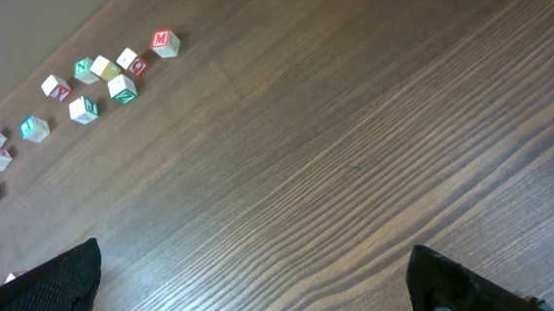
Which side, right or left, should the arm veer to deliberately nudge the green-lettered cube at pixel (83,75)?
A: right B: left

B

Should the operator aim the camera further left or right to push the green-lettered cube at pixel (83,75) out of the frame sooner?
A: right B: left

A

